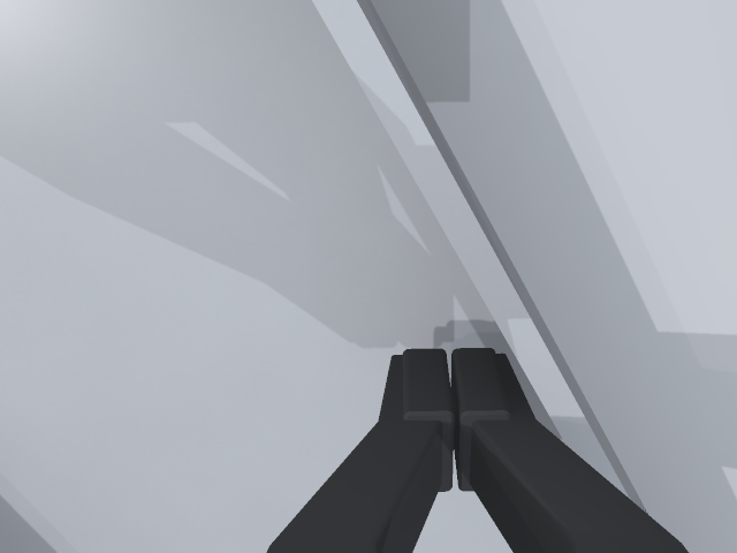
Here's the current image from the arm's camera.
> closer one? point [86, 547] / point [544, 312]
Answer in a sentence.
Measured from the camera, the closer of point [86, 547] and point [544, 312] is point [544, 312].
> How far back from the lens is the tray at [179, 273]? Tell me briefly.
From the lens, the tray at [179, 273] is about 0.136m away.
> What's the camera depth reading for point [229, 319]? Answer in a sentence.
From where the picture was taken, point [229, 319] is about 0.140m away.
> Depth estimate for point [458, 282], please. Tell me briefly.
The camera depth at point [458, 282] is 0.134m.
